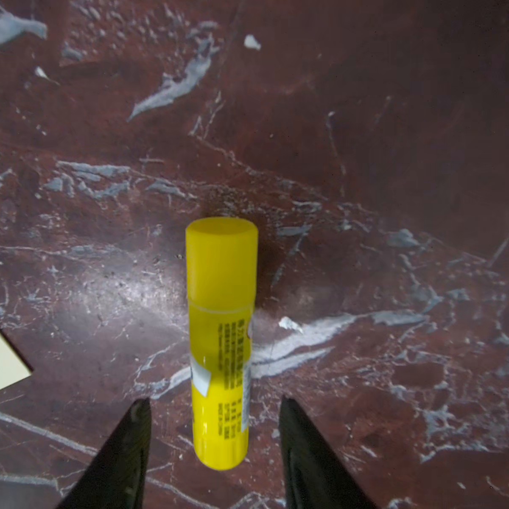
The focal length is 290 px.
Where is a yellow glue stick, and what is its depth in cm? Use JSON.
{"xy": [221, 239], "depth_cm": 9.2}
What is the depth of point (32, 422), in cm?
15.8
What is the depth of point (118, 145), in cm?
10.8
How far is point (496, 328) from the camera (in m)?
0.118
